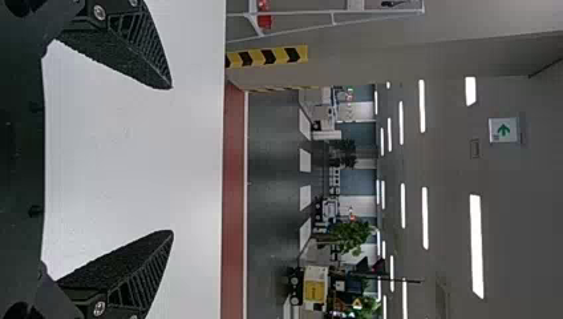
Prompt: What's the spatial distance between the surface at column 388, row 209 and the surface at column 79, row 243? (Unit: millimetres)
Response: About 9202 mm, straight-line.

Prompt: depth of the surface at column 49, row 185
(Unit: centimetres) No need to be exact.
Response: I'd estimate 28 cm.

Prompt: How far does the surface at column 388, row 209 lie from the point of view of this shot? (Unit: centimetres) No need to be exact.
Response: 875 cm or so.

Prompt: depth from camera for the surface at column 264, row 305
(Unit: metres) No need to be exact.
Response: It's 3.80 m away.

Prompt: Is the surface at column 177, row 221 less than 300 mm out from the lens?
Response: nope

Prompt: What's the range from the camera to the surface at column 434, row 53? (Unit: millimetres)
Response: The depth is 2146 mm.

